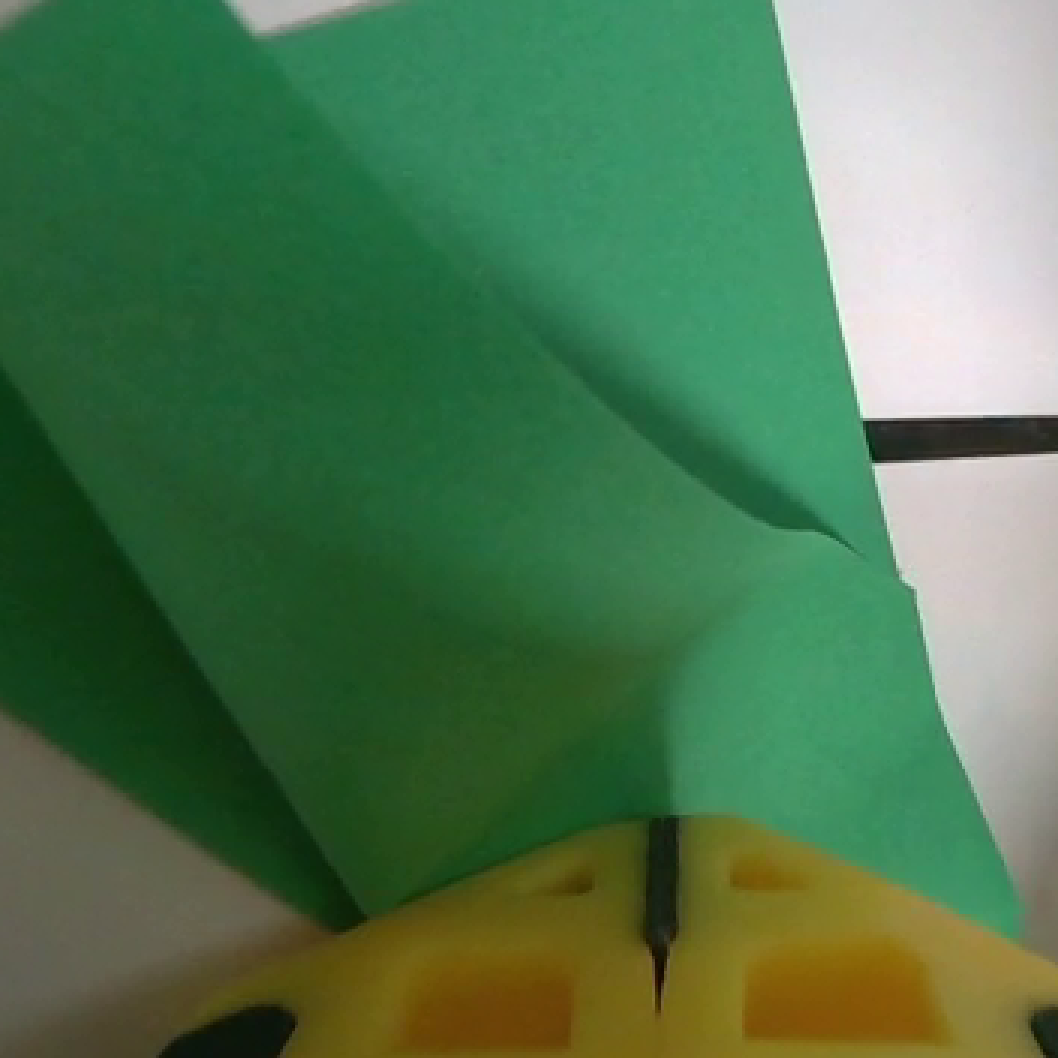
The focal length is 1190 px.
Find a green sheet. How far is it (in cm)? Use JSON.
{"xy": [341, 419], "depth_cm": 7.2}
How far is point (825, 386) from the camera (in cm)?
10.0
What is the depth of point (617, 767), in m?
0.090
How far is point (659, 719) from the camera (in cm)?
9.2
